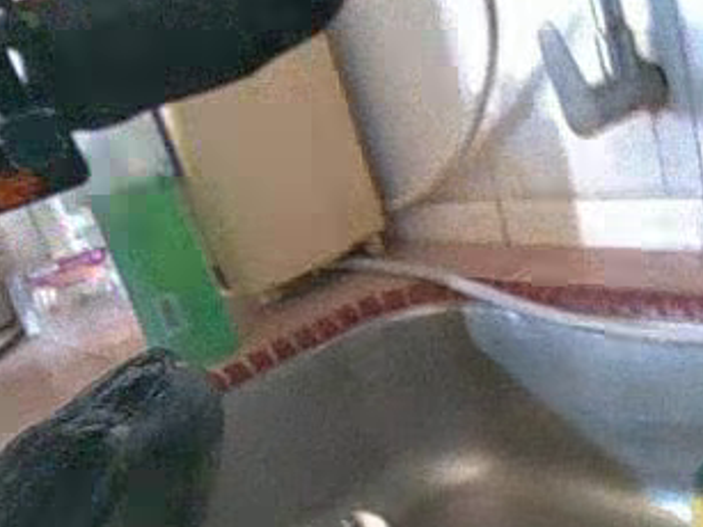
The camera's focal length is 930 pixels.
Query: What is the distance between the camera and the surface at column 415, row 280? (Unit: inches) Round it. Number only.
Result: 27
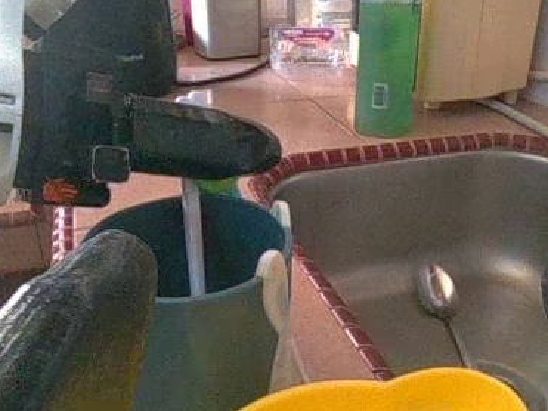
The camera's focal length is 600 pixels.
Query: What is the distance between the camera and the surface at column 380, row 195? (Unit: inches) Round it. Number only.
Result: 23
